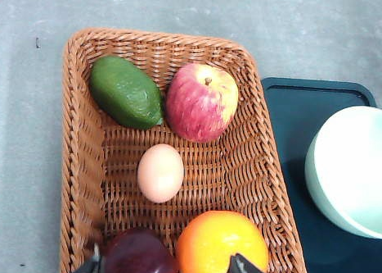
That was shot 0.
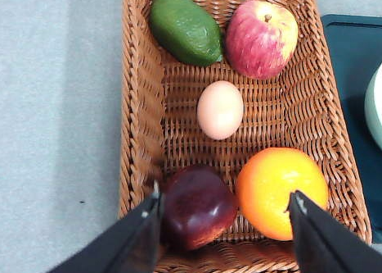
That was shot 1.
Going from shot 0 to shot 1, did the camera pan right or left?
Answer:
Left.
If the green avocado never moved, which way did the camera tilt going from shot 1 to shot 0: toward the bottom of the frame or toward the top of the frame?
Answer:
Toward the top of the frame.
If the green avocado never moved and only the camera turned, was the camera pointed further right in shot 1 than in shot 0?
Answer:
No.
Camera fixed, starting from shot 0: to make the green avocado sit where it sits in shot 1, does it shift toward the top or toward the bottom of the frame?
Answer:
Toward the top.
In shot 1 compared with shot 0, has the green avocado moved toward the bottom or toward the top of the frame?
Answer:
Toward the top.
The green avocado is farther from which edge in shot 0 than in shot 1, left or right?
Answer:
Right.
